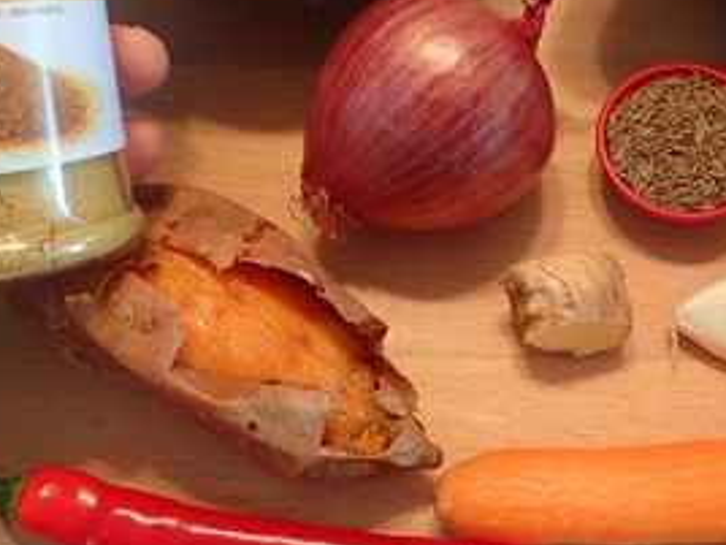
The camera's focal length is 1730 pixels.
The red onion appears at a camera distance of 42.0 centimeters.
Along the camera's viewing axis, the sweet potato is 39.9 centimeters out.
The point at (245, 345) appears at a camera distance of 39.9 centimeters.
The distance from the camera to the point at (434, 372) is 43.5 centimeters.
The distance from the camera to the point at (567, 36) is 48.6 centimeters.
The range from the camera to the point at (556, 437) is 42.7 centimeters.
